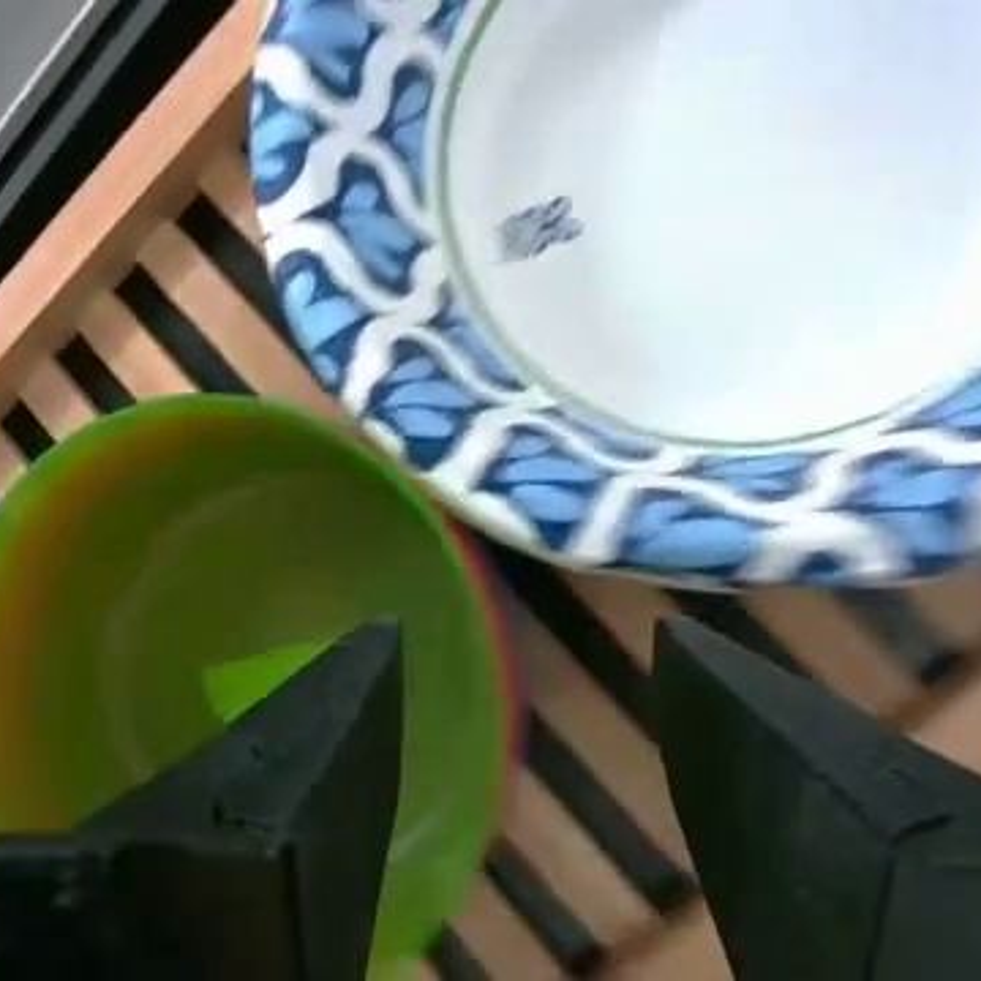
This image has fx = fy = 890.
The gap between the jaw tips and the green bowl at (213,641) is about 5 in.
